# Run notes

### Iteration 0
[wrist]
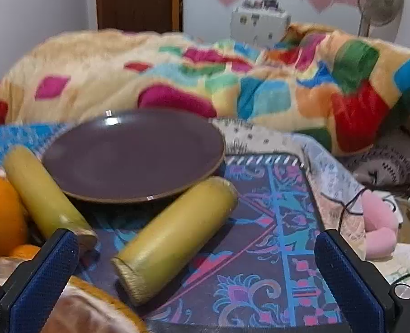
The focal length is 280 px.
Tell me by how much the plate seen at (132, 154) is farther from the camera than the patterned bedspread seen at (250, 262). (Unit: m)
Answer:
0.107 m
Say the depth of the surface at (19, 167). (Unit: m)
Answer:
0.188 m

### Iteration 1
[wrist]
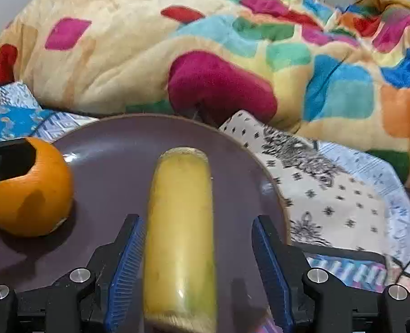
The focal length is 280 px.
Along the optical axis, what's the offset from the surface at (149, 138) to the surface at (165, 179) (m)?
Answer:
-0.055 m
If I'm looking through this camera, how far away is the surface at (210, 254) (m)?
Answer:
0.133 m
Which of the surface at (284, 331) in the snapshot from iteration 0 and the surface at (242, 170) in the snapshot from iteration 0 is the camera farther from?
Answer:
The surface at (242, 170) in the snapshot from iteration 0
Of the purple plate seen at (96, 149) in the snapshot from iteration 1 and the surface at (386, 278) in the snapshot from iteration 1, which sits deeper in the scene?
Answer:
The purple plate seen at (96, 149) in the snapshot from iteration 1
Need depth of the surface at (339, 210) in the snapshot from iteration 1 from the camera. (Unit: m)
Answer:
0.186 m
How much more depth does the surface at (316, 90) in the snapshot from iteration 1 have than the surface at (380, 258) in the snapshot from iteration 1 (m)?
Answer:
0.230 m
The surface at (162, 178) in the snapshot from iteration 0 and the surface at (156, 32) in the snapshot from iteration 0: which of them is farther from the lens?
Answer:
The surface at (156, 32) in the snapshot from iteration 0
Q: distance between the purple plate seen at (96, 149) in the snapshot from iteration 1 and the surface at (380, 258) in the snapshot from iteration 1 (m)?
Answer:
0.228 m
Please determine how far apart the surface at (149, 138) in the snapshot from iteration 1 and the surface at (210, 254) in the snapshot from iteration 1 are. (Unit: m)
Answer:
0.116 m
